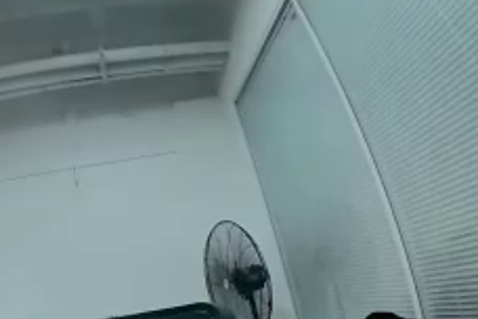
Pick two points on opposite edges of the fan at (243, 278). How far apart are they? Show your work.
Real size ≈ 37.8 cm
Endpoints: (206, 282), (268, 276)
Apparent size = √((268 − 206)² + (282 − 276)²) = 62 px
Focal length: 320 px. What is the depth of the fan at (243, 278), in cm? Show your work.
Depth = focal length × real size / apparent size = 320 × 37.8 / 62 = 195.1 cm
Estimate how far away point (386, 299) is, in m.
1.198
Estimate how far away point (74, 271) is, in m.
2.024
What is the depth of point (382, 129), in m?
1.107
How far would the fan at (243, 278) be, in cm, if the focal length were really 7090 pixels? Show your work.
Depth = focal length × real size / apparent size = 7090 × 37.8 / 62 = 4322.6 cm
